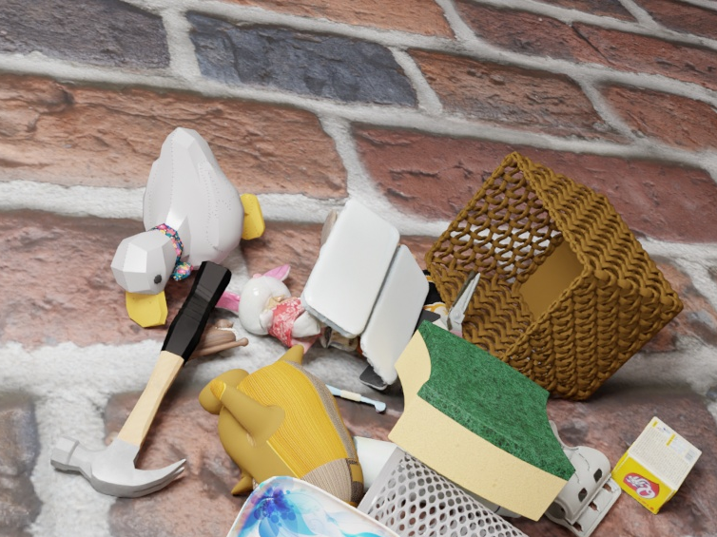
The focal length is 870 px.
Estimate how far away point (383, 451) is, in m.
1.035
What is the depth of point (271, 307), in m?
1.125
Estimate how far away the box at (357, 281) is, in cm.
115.6
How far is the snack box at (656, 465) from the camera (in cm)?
121.7
